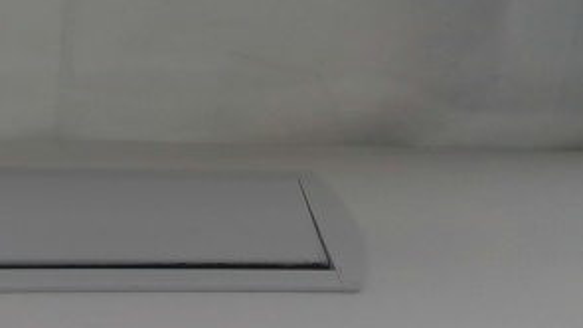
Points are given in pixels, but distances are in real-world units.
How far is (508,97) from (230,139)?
0.190 meters

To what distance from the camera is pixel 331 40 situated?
0.574 metres

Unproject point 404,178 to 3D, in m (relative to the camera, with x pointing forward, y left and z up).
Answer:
(0.579, -0.071, -0.009)

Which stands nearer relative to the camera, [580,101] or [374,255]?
[374,255]

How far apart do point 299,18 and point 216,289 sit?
194 millimetres

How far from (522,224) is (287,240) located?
0.146 meters

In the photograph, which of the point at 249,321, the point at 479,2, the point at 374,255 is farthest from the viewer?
the point at 479,2

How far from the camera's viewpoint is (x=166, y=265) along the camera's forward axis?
466mm

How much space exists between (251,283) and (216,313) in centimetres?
3.1

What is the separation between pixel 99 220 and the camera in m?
0.494

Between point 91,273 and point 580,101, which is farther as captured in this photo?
point 580,101

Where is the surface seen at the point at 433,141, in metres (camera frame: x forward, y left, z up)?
(0.630, -0.097, 0.016)

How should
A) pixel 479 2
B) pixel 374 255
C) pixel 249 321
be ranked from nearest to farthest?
pixel 249 321
pixel 374 255
pixel 479 2

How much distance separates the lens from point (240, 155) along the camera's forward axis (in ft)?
1.924

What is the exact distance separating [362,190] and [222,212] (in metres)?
0.094

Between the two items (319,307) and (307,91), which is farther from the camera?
(307,91)

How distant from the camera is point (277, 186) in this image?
0.551 metres

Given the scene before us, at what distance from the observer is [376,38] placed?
1.899ft

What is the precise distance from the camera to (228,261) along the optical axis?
18.61 inches

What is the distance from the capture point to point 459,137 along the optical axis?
0.632 metres

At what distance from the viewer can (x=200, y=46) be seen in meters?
0.557

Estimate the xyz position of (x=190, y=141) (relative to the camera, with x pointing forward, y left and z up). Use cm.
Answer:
(59.4, 6.7, 1.5)

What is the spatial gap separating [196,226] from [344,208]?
92 millimetres
